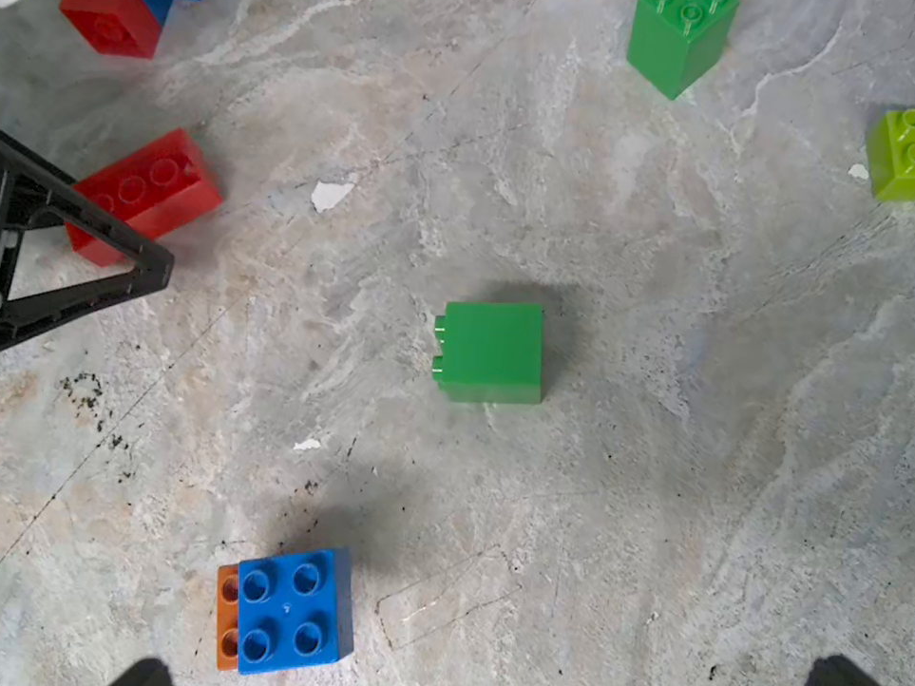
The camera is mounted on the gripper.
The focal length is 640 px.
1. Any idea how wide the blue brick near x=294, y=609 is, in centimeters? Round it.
4 centimeters
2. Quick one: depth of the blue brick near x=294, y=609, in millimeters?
204 millimeters
